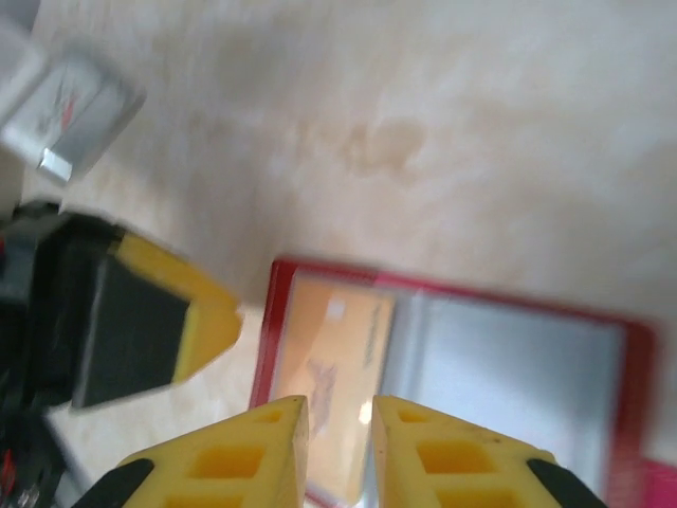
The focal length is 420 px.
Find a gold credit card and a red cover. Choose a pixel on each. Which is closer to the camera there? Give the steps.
Gold credit card: at (336, 323), depth ≈ 18.3 cm
Red cover: at (626, 486), depth ≈ 12.6 cm
Depths: 12.6 < 18.3
Closer: red cover
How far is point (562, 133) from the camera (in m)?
0.15
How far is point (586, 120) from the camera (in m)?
0.15
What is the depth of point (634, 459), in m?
0.13
